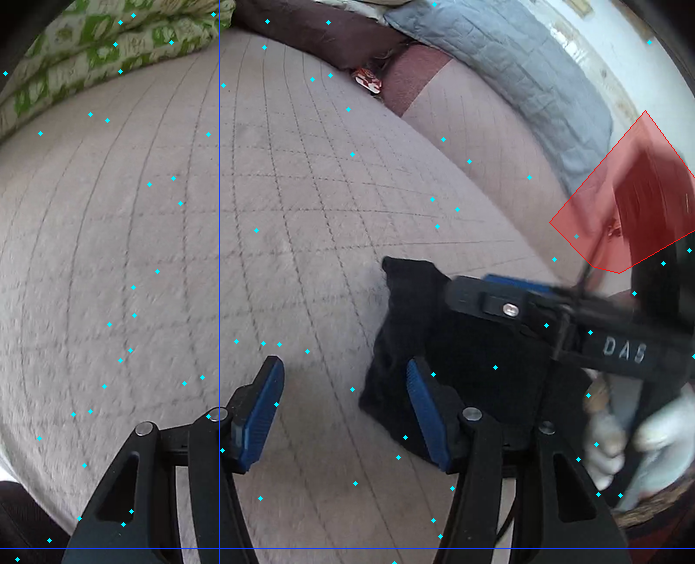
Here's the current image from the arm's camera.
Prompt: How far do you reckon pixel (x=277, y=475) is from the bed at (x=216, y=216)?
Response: Approx. 0.144 m.

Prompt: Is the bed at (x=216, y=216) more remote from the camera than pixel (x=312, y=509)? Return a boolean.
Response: True

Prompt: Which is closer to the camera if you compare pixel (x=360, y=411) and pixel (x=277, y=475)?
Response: Pixel (x=277, y=475).

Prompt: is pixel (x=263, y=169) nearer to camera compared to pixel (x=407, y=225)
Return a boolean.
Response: True

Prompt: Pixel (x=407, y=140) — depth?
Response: Approx. 0.359 m.

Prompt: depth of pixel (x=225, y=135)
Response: Approx. 0.176 m.

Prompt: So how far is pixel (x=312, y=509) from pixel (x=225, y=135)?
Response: Approx. 0.260 m.

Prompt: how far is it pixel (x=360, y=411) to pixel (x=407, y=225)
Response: Approx. 0.172 m.

